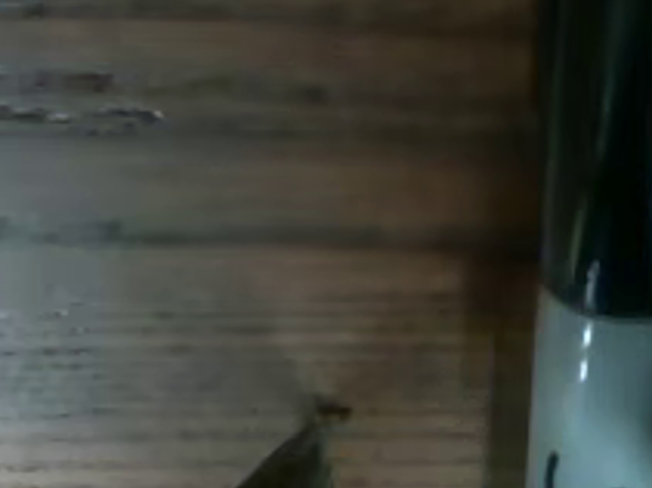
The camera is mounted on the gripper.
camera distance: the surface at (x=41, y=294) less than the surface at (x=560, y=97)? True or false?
False.
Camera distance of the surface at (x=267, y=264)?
Approximately 0.093 metres.
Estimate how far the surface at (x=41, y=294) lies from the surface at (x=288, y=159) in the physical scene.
Approximately 0.028 metres.
